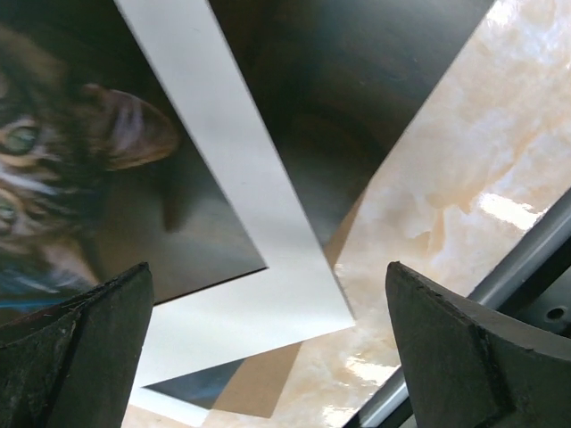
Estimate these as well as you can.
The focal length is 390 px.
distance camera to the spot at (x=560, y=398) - 0.058 m.
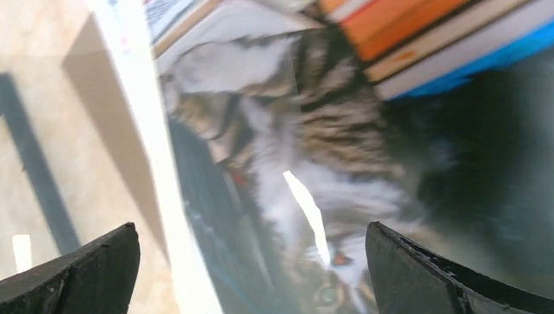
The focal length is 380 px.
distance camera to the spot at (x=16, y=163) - 0.388 m.
